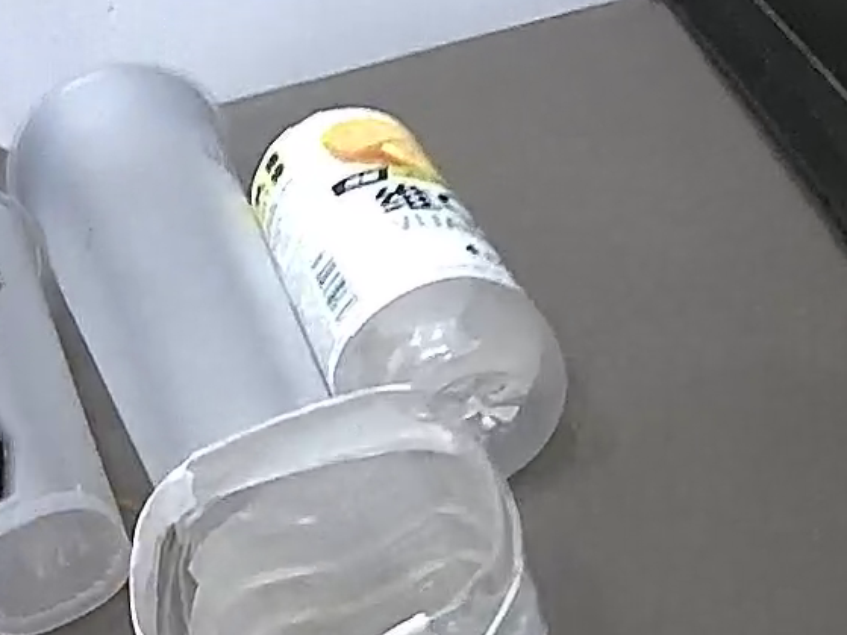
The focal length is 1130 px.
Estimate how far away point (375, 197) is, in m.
0.32
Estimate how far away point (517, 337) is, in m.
0.29
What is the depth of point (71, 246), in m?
0.37
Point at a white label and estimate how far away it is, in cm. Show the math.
Location: (356, 212)
Edge pixels: (279, 269), (445, 183)
Size in the image = √((445 − 279)² + (269 − 183)²) = 187 px
Actual size ≈ 5.5 cm
Distance from the camera = focal length × actual size ÷ size in the image = 1130 × 5.5 ÷ 187 = 33.2 cm
